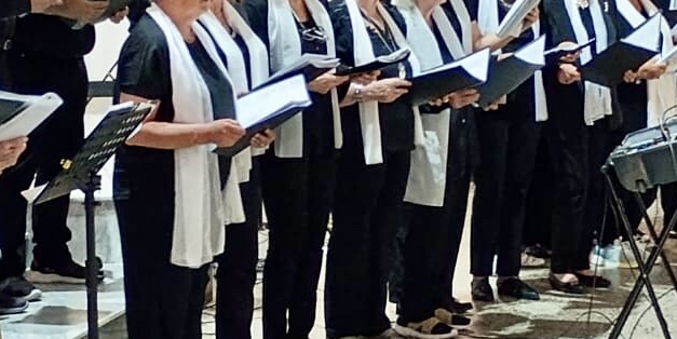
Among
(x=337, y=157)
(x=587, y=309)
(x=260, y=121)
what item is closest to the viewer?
(x=260, y=121)

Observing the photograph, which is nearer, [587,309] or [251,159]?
[251,159]

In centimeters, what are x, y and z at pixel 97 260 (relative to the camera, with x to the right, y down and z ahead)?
(-67, 25, 429)

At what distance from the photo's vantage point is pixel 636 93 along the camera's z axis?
22.3 ft

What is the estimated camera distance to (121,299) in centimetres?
565

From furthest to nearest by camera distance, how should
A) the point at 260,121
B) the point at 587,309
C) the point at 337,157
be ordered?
the point at 587,309, the point at 337,157, the point at 260,121

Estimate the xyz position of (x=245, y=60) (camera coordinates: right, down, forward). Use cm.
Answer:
(-28, -33, 460)

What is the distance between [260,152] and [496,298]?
75.8 inches

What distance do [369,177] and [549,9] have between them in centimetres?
156

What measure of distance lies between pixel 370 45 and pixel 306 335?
1010 mm

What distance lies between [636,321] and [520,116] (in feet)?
3.05

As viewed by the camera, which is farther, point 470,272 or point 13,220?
point 470,272

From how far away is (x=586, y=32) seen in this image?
20.9 ft

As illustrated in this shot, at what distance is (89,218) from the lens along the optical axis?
401 cm

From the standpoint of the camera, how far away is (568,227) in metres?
6.44

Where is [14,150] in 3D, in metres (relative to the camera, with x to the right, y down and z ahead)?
(-0.69, -0.04, 3.25)

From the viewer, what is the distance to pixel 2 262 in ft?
17.3

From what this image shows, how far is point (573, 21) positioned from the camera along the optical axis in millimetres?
6336

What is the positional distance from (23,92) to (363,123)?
113cm

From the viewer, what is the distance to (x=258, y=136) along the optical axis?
444cm

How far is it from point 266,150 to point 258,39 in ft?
1.24

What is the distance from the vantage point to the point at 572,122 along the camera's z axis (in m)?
6.33

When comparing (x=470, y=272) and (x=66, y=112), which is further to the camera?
(x=470, y=272)
